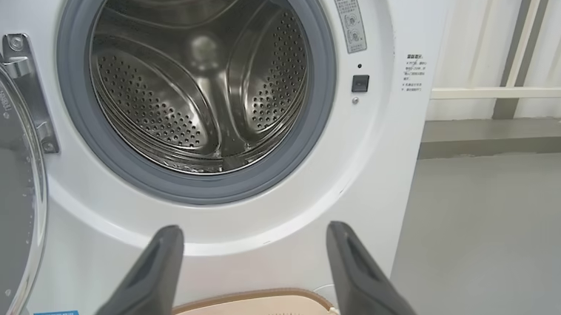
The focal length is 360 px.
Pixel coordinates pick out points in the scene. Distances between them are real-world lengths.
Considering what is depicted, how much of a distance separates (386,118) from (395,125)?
0.02 metres

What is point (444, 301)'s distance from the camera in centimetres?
77.2

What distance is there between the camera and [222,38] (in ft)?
2.59

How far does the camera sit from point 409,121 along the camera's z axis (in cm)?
51.7

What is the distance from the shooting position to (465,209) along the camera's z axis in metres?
1.14

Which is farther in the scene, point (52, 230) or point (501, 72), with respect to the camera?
point (501, 72)

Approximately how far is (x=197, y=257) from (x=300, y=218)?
0.17 m

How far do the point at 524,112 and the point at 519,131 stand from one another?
0.26 metres

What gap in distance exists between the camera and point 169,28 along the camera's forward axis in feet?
2.53

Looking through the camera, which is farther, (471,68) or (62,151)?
(471,68)

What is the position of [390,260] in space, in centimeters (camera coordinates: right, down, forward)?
(19.3, 18.1, 61.7)

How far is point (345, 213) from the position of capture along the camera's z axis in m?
0.56

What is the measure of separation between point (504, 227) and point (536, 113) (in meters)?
1.08

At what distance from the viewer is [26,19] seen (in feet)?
1.32

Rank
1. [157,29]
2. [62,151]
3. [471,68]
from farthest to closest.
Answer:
[471,68] > [157,29] > [62,151]

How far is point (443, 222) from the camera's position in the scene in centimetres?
107.1

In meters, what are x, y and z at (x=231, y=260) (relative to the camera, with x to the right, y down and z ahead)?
(-0.076, 0.165, 0.554)

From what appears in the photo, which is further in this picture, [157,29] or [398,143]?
[157,29]

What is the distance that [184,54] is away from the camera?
800 millimetres

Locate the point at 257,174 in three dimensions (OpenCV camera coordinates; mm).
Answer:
(-32, 26, 527)

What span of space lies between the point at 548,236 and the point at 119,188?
1.13 meters

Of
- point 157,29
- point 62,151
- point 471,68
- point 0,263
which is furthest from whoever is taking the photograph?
point 471,68

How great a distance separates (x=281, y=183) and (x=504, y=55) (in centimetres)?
160.7
